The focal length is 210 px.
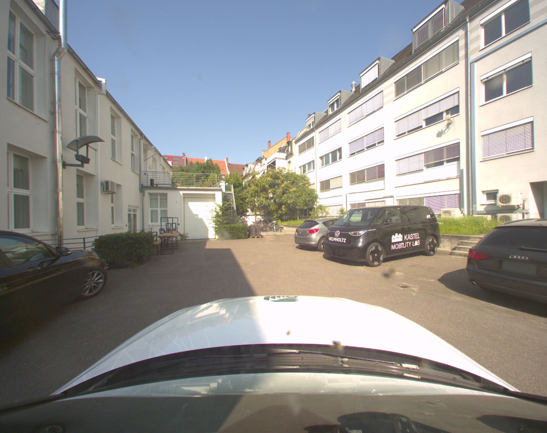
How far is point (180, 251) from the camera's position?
381 inches

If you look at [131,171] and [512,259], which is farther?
[131,171]

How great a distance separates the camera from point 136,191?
48.3 ft

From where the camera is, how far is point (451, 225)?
9045 millimetres

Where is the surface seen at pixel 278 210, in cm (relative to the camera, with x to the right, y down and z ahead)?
(73, -75, 2772)

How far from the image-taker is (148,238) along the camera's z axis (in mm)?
7123

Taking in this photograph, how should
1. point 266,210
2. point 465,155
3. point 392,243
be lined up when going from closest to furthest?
point 392,243 < point 465,155 < point 266,210

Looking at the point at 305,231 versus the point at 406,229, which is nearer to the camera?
the point at 406,229

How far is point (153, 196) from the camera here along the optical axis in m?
16.2

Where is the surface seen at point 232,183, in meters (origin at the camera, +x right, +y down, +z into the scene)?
(-5.45, -4.29, 27.93)

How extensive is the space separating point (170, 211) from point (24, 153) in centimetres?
963

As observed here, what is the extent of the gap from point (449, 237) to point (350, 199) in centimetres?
1308

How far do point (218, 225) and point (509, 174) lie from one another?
57.4ft

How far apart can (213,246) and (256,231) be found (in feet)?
16.4

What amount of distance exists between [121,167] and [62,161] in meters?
5.50

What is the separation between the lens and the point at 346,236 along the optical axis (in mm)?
6551

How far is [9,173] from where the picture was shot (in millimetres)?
5659

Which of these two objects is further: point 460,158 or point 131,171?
point 131,171

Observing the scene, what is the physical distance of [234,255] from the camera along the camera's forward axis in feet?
27.3

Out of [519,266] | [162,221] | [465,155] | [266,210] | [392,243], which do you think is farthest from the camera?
[266,210]

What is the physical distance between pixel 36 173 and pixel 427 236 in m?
13.5

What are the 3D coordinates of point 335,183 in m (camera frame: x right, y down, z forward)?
(6.98, -3.64, 23.20)

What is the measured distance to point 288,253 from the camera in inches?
349
